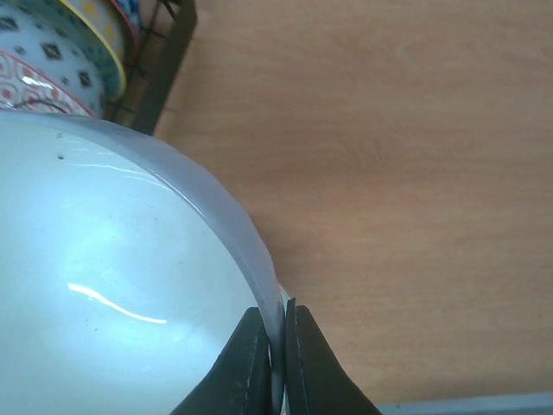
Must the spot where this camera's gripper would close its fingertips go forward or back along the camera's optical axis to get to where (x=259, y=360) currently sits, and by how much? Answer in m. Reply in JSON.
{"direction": "back", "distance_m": 0.027}

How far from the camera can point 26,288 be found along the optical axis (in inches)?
5.06

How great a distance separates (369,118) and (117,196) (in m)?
0.259

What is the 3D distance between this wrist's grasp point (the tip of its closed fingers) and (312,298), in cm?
21.3

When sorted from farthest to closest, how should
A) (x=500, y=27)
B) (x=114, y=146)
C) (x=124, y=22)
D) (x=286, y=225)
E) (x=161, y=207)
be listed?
(x=500, y=27)
(x=286, y=225)
(x=124, y=22)
(x=161, y=207)
(x=114, y=146)

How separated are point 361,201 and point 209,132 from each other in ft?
0.497

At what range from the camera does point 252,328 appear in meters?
0.075

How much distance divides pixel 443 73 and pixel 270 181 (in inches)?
8.03

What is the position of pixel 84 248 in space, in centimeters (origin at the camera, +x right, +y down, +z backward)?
(-7.3, 1.7, -13.0)

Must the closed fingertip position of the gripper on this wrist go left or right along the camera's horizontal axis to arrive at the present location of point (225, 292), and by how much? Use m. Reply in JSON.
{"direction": "left", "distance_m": 0.020}

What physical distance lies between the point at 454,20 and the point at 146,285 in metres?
0.378

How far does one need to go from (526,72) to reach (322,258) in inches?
11.17

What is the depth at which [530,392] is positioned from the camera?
0.313 meters

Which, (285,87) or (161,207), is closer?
(161,207)

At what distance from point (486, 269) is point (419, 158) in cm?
12.2

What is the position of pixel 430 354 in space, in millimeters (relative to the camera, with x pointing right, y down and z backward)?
(142, 136, -306)

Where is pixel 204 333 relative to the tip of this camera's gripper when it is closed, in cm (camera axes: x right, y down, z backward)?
(-2.9, 1.9, -4.5)

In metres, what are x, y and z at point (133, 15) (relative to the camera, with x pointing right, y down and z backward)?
(-0.097, -0.131, -0.232)

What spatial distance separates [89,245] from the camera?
0.428 ft

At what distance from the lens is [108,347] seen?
0.452 ft

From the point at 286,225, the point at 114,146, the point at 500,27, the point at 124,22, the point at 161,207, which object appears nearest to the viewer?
the point at 114,146

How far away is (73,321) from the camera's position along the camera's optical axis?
135mm

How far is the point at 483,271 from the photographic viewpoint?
31.8cm

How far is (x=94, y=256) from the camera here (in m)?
0.132

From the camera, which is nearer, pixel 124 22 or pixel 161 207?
pixel 161 207

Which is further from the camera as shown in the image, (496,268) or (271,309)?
(496,268)

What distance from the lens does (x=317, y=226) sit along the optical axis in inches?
12.06
